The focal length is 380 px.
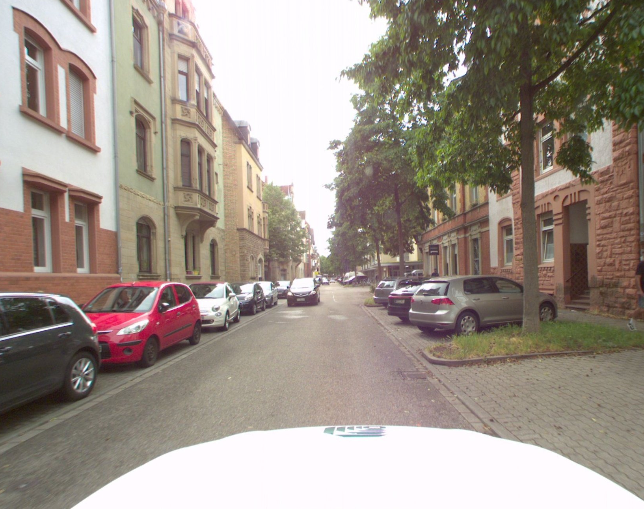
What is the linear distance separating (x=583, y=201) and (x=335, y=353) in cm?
1110

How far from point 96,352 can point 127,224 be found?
8.51 m

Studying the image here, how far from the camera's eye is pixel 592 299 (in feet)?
37.0

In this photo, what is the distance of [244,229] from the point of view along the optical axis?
30266 mm

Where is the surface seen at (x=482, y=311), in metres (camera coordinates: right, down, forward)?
(3.85, 1.34, 8.78)

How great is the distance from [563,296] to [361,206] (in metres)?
11.3

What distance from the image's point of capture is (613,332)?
22.8 ft

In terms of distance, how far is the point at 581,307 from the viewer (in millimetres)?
11851

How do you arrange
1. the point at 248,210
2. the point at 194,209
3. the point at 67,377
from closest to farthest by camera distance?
the point at 67,377 < the point at 194,209 < the point at 248,210

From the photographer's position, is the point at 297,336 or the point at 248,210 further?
the point at 248,210

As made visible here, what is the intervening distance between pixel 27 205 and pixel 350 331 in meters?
8.13

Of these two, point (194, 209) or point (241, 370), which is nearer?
point (241, 370)

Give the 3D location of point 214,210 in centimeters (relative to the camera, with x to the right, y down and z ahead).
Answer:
(-524, -209, 1956)

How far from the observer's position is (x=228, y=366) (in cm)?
672

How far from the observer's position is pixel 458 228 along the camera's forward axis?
24010 mm

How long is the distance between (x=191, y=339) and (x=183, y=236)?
29.3 ft

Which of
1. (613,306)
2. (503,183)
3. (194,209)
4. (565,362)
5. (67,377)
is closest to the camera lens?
(67,377)

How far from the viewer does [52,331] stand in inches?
189

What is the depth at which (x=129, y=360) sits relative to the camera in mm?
6676

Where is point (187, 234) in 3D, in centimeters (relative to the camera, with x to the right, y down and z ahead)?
(-617, -87, 1832)

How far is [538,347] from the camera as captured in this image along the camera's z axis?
654 centimetres

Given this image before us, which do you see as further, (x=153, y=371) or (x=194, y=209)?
(x=194, y=209)

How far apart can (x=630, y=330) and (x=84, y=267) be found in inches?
532
